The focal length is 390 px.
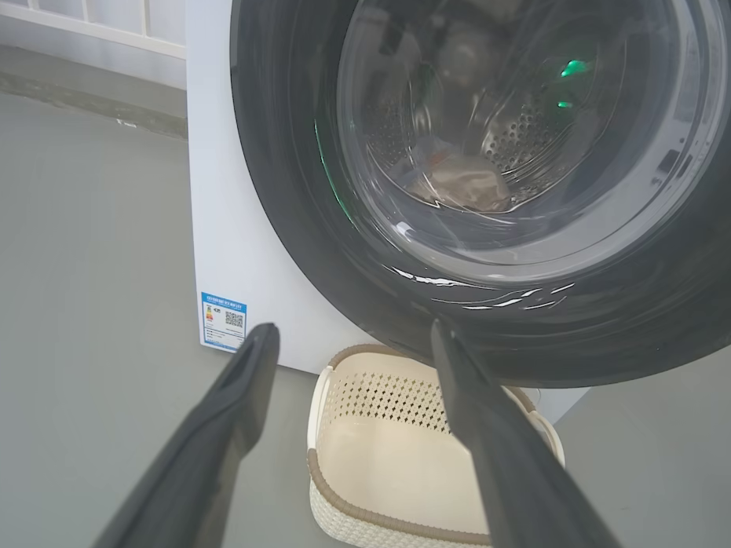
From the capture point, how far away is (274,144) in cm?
36.0

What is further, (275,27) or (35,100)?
(35,100)

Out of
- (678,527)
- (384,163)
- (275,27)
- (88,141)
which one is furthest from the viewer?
(88,141)

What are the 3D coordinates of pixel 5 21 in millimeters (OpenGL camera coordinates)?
(-1066, 748, -1047)

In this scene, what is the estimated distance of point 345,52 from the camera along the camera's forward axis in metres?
0.341

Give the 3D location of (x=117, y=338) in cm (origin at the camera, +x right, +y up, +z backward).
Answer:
(-37.6, -9.9, -57.9)

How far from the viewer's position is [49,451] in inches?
17.52

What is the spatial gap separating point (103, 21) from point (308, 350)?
1123 millimetres

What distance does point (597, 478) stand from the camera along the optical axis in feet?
1.908

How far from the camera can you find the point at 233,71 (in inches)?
12.97

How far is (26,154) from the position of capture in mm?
847

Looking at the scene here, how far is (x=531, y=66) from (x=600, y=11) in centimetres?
6.7

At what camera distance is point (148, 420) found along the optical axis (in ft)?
1.644

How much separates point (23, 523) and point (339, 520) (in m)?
0.335

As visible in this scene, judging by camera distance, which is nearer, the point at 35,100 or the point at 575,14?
the point at 575,14

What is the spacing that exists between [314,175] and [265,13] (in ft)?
0.465

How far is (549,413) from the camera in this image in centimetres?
58.0
